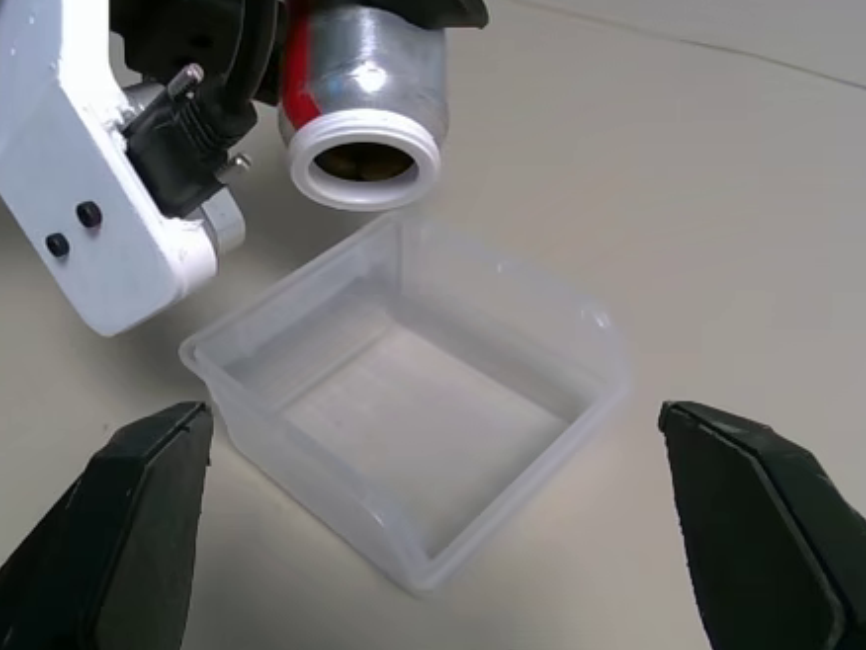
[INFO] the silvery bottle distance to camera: 22.6 cm
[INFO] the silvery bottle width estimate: 5.1 cm
